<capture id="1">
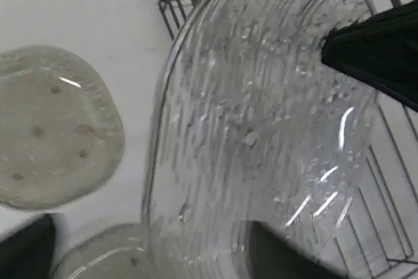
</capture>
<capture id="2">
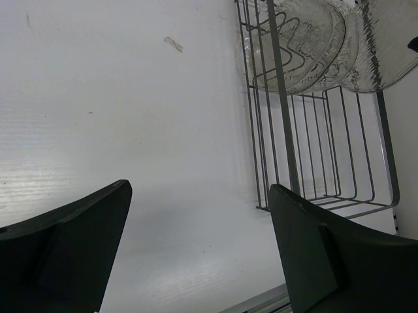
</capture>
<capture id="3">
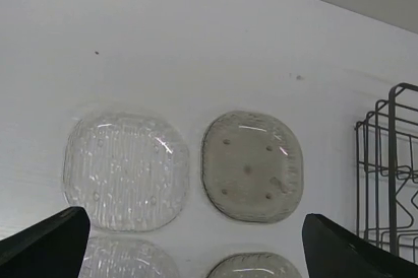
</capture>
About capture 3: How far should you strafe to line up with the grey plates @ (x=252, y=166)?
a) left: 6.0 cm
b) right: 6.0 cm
b

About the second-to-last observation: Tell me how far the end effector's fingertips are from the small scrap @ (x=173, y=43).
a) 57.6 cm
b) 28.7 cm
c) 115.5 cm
b

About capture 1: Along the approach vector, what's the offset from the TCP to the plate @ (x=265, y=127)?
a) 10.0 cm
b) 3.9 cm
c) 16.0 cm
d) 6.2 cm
d

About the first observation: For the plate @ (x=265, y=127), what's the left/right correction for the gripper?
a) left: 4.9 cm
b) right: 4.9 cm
b

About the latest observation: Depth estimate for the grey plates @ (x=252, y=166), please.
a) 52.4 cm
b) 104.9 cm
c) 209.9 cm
a

